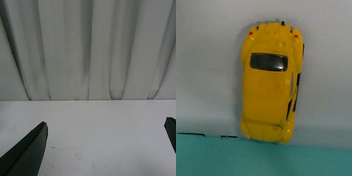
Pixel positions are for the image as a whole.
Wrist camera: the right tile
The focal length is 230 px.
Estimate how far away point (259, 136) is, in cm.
19.8
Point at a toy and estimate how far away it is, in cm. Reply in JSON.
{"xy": [272, 79], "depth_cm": 15.9}
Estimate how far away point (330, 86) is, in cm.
18.9
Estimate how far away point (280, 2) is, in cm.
16.8
